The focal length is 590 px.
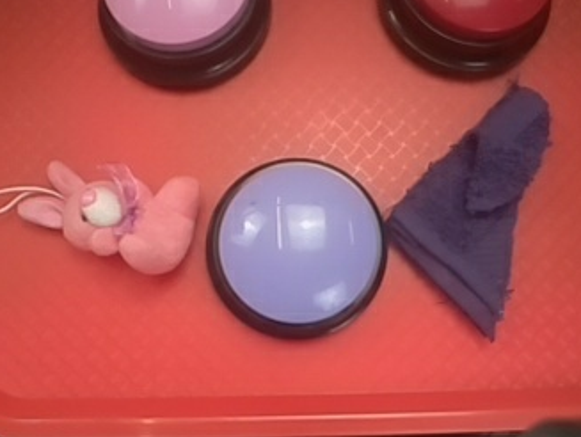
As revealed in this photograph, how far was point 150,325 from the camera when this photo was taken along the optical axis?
28.5 centimetres

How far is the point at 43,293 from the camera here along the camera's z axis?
0.287 meters

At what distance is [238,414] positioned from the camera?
0.891 ft

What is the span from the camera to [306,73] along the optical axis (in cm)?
30.9

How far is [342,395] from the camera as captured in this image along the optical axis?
280 mm

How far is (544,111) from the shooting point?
0.973 feet

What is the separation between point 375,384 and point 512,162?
0.128 m

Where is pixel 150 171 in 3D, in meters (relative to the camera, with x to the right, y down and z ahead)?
(-0.070, -0.024, 0.299)

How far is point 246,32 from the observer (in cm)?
29.5

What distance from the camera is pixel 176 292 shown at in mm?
288

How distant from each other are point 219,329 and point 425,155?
135mm

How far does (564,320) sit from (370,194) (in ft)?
0.388

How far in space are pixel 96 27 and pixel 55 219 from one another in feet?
0.338

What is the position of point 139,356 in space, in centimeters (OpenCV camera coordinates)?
(-7.4, 6.7, 28.2)

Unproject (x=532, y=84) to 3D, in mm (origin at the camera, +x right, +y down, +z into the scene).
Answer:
(125, -70, 310)

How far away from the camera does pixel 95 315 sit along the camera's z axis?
285 mm

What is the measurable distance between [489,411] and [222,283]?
0.468ft

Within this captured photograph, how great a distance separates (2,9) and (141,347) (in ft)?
0.628
